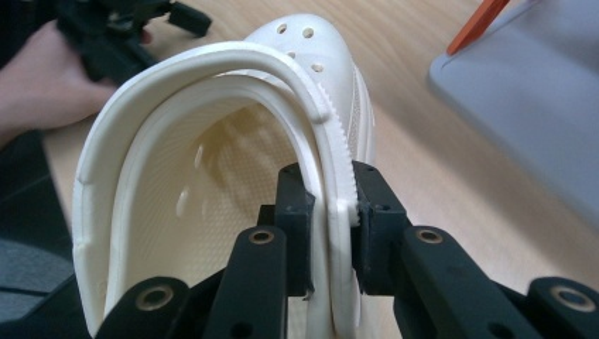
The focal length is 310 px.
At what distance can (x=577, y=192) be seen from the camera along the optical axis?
0.213 m

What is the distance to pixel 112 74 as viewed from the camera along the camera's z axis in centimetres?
24.7

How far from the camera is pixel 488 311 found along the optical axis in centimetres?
4.7

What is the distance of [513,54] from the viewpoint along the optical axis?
26.3cm

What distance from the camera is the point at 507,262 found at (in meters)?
0.205

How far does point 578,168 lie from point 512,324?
0.243m

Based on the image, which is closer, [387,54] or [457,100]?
[457,100]

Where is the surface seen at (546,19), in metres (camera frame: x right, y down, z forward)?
(0.223, -0.135, 0.275)

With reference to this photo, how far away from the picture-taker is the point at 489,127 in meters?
0.241

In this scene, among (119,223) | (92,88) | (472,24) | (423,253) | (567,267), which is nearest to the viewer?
(423,253)

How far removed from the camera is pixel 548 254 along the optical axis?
0.668ft

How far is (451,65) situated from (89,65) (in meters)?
0.317

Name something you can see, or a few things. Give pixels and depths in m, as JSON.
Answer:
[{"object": "grey lidded box", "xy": [536, 91], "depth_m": 0.247}]

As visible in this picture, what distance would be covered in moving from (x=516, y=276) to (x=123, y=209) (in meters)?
0.233

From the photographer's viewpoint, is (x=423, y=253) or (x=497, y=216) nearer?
(x=423, y=253)

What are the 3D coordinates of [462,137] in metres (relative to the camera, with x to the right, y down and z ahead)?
(0.132, -0.025, 0.246)

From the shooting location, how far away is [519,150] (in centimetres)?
23.1

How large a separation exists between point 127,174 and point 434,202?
20.2 cm
